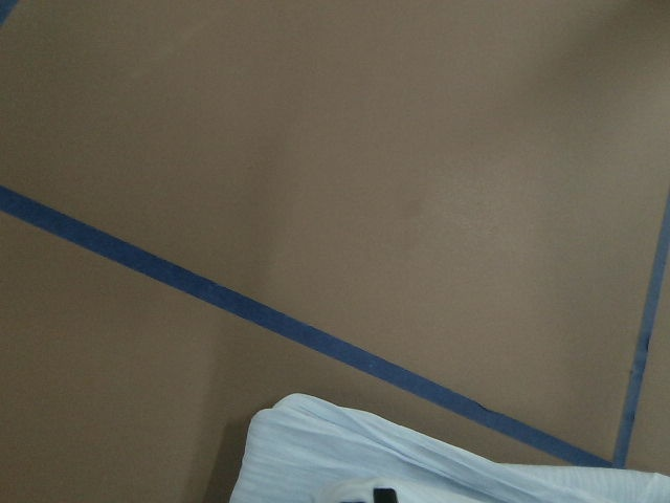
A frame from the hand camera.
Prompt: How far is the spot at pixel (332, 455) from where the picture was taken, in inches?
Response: 8.9 inches

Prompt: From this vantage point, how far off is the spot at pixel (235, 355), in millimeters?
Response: 230 millimeters

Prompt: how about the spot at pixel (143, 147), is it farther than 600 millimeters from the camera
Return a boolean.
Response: False

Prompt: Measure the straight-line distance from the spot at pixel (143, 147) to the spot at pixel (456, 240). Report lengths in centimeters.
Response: 17.0 centimeters

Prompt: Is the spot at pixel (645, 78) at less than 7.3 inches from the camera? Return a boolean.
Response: False

